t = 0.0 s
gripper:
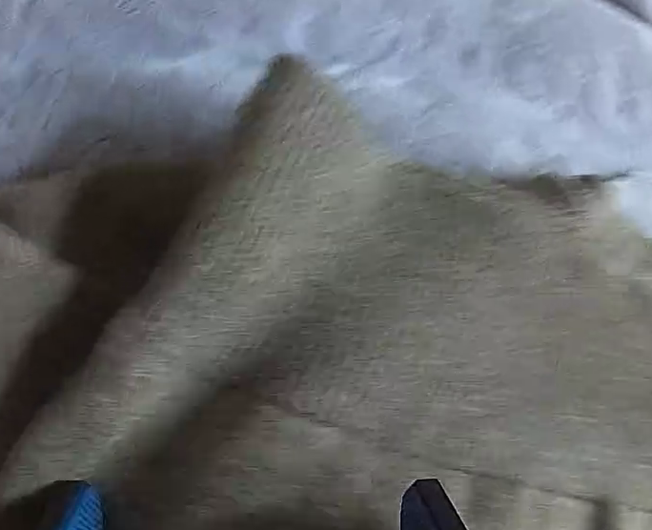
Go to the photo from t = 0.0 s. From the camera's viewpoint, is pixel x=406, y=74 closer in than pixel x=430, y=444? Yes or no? No
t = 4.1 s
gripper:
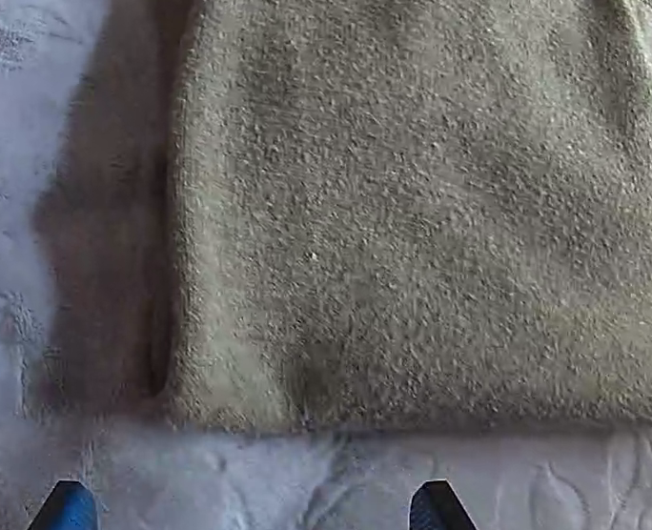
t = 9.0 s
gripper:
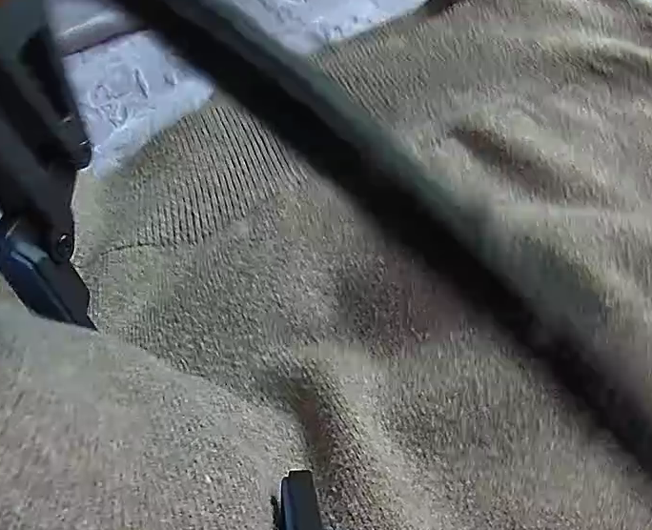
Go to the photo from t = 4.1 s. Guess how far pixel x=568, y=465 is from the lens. I'd estimate 6.7 inches.
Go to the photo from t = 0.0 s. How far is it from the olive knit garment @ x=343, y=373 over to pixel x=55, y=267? My estimate is 2.7 inches.
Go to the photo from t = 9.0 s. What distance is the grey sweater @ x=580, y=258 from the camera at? 7.4 inches, roughly.
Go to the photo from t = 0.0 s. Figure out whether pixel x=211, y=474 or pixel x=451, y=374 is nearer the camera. Pixel x=211, y=474, it seems.
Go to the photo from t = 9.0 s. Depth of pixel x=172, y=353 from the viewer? That's 7.8 inches.
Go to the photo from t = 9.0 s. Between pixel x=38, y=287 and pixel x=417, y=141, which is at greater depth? The more distant is pixel x=417, y=141.
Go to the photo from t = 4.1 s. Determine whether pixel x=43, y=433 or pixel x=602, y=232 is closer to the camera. The nearer one is pixel x=43, y=433.
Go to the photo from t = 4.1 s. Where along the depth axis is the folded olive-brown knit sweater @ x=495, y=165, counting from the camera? It's roughly 7.2 inches from the lens.
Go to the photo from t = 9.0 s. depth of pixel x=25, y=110 4.7 inches or so.
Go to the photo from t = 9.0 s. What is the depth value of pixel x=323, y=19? Estimated at 13.3 inches.
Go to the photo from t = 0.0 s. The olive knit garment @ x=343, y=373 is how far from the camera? Depth: 5.2 inches.
